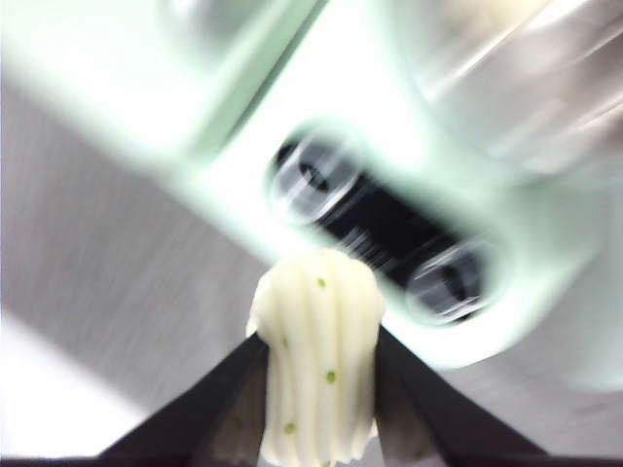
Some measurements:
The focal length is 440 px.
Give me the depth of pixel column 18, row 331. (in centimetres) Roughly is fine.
Approx. 29 centimetres.
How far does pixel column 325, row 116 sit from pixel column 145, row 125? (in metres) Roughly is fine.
Approx. 0.08 metres.
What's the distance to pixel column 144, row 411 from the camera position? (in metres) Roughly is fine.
Approx. 0.29 metres.
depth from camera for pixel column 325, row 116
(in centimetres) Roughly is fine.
Approx. 22 centimetres.
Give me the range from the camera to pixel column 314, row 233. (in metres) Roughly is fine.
Approx. 0.22 metres.
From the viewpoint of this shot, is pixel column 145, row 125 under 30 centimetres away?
Yes.
